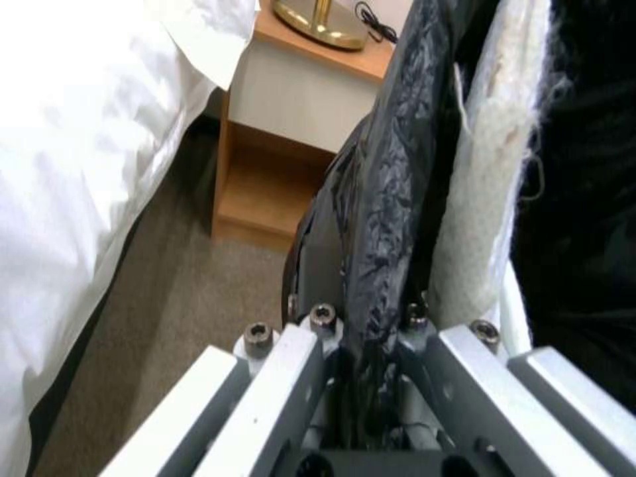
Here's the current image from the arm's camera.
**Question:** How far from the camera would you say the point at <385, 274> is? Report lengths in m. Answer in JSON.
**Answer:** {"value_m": 0.086}

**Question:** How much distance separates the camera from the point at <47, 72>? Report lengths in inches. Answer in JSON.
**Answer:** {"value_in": 8.0}

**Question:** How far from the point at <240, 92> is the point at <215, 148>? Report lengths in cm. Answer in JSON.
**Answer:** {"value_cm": 45.5}

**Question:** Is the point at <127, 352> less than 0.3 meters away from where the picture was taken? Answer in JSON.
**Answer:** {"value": false}

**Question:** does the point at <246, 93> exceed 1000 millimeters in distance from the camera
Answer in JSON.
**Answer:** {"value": false}

